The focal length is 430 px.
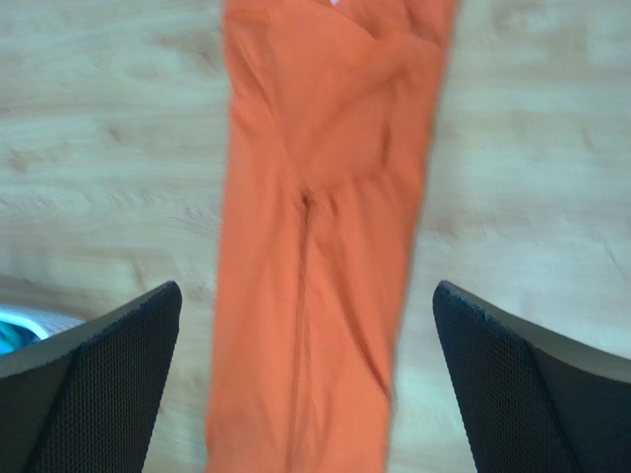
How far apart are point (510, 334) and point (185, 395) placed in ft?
1.683

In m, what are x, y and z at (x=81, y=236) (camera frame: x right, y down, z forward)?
(-0.318, 0.000, 0.568)

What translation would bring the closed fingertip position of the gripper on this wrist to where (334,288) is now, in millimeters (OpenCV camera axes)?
(22, 38, 294)

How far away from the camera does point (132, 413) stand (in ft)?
0.355

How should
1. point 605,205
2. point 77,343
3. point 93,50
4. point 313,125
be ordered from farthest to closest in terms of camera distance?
point 93,50 → point 313,125 → point 605,205 → point 77,343

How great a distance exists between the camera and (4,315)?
0.511 m

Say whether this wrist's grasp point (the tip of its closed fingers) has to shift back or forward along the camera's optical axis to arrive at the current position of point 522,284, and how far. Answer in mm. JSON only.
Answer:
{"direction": "forward", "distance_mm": 229}

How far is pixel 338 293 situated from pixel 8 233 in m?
0.519

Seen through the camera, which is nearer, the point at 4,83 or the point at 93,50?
the point at 93,50

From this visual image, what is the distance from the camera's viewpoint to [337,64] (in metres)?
0.420

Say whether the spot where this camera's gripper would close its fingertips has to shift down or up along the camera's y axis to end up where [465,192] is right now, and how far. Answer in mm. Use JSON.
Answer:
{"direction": "up", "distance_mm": 57}

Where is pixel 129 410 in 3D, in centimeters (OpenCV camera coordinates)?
(-4.7, 4.4, 10.6)

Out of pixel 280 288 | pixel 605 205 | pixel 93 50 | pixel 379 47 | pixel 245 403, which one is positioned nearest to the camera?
pixel 605 205

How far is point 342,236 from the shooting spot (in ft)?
1.427

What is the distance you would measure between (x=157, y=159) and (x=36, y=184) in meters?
0.220

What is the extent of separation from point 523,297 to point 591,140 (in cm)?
14.4

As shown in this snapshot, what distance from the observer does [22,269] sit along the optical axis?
618 mm

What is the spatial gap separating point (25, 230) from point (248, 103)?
40.3 centimetres

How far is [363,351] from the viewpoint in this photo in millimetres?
441

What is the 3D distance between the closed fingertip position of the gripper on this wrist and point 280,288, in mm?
321

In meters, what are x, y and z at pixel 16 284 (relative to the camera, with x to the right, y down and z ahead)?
(-0.448, 0.073, 0.625)

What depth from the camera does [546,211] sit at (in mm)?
367

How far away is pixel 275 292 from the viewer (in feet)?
1.538

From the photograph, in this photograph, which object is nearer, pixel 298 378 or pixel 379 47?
pixel 379 47

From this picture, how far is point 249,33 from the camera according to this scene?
45.2cm

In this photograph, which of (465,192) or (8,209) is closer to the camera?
(465,192)

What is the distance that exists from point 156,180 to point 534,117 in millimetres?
412
